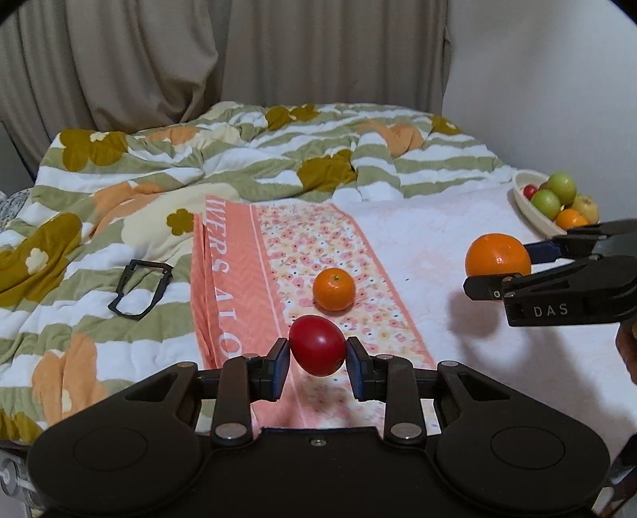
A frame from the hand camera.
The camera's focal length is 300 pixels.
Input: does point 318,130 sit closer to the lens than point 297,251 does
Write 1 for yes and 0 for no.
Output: 0
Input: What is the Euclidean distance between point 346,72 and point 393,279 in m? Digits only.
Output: 1.314
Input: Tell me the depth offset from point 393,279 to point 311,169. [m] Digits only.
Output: 0.445
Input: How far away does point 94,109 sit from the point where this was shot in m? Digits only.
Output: 0.800
